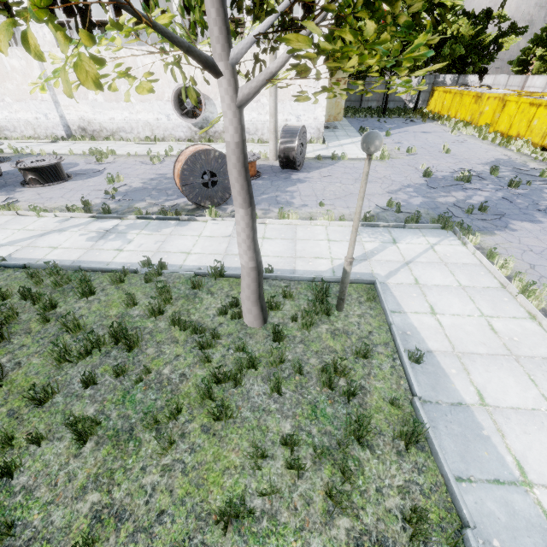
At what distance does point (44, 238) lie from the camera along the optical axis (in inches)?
336

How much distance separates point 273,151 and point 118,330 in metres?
13.4

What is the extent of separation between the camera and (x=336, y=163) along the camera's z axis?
15250mm

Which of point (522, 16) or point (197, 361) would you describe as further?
point (522, 16)

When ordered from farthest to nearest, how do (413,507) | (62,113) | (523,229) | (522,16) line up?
1. (522,16)
2. (62,113)
3. (523,229)
4. (413,507)

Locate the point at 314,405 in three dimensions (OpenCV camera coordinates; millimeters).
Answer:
(641, 2043, 4230)

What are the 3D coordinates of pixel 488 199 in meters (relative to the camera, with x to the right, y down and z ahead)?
(8.60, -2.96, 10.95)

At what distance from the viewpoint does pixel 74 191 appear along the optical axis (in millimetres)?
11797

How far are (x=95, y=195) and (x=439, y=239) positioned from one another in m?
13.1

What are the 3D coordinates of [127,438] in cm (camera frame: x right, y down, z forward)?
(-206, 233, 387)

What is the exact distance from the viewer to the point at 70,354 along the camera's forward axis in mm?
4969

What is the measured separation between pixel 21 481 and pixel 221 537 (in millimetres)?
2659

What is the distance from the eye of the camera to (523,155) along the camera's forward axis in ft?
54.0

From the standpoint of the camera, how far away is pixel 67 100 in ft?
62.0

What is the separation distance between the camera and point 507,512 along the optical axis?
3203mm

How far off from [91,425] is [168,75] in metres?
20.6

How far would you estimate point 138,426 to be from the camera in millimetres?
3996

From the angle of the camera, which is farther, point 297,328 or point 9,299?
point 9,299

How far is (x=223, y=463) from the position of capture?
11.8 ft

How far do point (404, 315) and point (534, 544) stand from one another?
347 centimetres

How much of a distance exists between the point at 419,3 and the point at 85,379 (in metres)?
6.37

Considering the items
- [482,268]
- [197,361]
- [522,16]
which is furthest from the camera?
[522,16]

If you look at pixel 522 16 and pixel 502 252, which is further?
pixel 522 16
